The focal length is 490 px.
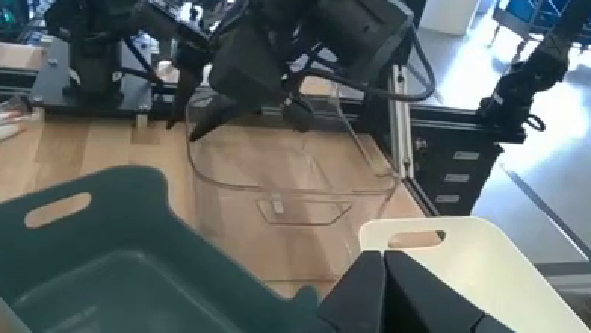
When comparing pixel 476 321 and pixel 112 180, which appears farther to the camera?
pixel 112 180

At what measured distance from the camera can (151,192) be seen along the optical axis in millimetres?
397

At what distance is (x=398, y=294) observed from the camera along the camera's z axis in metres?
0.083

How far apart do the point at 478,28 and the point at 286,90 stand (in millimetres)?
4395

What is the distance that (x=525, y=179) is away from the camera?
2.509 m

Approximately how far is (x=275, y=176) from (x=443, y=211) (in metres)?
0.364

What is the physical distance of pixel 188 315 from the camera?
0.373 metres

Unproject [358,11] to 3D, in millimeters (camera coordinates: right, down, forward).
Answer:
(52, -124, 391)

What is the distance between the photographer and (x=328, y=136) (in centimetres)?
67.4

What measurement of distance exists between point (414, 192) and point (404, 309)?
53.0cm

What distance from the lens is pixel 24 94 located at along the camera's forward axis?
0.586 m

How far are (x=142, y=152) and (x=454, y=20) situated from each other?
407.4 centimetres

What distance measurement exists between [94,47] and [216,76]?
0.237 meters

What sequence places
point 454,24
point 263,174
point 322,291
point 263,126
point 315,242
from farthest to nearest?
1. point 454,24
2. point 263,126
3. point 263,174
4. point 315,242
5. point 322,291

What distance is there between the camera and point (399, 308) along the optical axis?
8.2 cm

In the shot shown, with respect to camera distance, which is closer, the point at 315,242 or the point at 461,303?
the point at 461,303

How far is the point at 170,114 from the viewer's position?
623 mm

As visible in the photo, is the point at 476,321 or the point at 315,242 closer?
the point at 476,321

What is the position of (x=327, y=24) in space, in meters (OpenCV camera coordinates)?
(0.027, -0.114, 0.398)

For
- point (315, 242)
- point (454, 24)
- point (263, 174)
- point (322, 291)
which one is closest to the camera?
point (322, 291)

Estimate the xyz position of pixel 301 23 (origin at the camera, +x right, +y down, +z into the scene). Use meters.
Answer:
(0.006, -0.118, 0.408)

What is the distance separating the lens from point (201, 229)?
470 millimetres

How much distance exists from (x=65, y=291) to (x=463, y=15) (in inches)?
168.83
